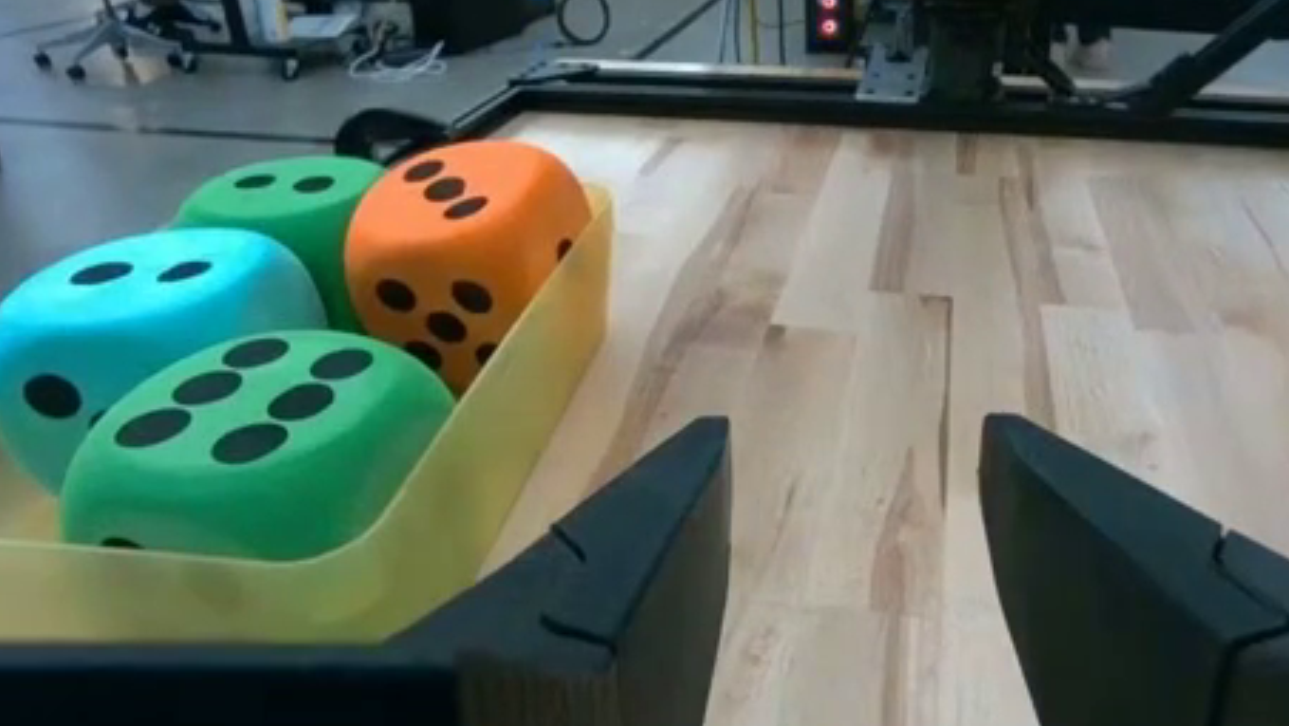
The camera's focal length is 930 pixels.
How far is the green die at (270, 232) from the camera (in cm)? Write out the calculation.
Physical size ~ 6.5 cm
Opposite edges: (178, 219), (341, 243)
Apparent size = sqrt((341 - 178)**2 + (243 - 219)**2) = 165 px
Depth = focal length * physical size / apparent size = 930 * 6.5 / 165 = 36.6 cm
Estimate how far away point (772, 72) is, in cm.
81.6
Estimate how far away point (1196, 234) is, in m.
0.55
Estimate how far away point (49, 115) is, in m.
3.83
